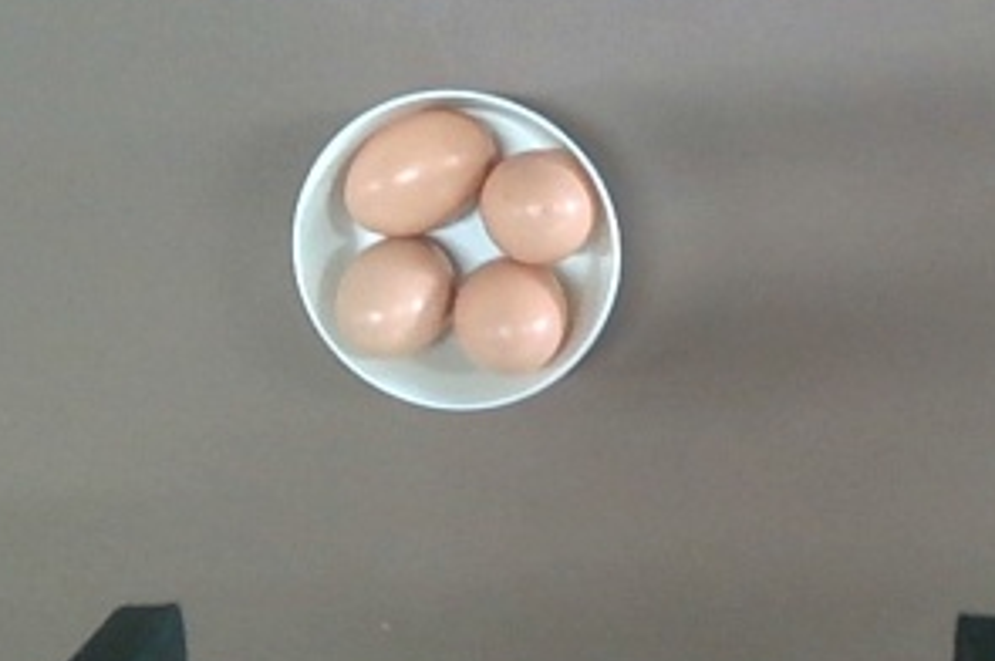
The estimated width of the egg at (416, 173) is 46 millimeters.
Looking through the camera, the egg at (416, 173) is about 472 millimeters away.
